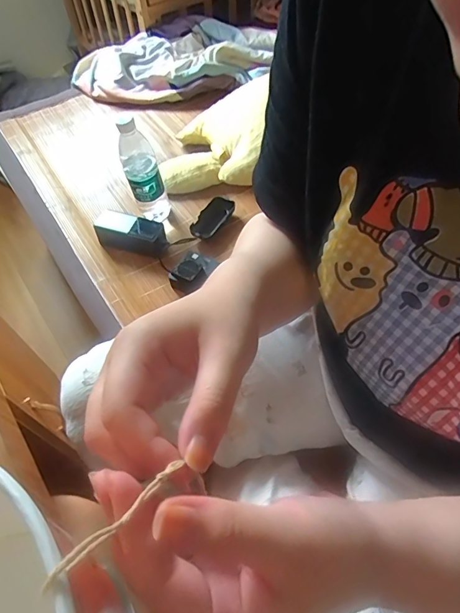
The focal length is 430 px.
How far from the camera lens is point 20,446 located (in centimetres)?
44.1

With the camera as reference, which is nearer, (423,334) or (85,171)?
(423,334)

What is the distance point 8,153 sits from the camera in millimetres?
1022

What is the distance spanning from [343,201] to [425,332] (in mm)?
112

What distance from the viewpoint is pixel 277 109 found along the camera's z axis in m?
0.323

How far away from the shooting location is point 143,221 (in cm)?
82.8

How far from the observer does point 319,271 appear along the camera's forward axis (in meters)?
0.355

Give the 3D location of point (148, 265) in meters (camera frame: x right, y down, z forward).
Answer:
(-0.155, -0.078, 0.813)

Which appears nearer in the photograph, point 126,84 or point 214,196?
point 214,196

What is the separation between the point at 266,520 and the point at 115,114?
44.01 inches

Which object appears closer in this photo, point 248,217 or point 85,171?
point 248,217

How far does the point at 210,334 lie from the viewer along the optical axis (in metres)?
0.219

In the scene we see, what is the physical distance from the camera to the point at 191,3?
1196mm

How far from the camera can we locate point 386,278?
312 mm

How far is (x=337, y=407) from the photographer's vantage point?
0.457 meters

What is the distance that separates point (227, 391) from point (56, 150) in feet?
3.552

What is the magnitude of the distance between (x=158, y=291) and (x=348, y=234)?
52.5cm

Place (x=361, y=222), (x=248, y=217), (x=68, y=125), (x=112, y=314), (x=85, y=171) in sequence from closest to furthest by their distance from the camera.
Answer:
(x=361, y=222) < (x=112, y=314) < (x=248, y=217) < (x=68, y=125) < (x=85, y=171)

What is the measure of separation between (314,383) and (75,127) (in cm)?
92.3

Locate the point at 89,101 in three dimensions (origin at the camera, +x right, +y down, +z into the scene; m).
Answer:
(-0.372, -0.544, 1.131)

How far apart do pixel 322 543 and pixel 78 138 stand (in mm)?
1140

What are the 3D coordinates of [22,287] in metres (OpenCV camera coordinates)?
(-0.608, -0.055, 1.245)

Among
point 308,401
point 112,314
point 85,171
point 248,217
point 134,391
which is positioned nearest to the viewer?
point 134,391
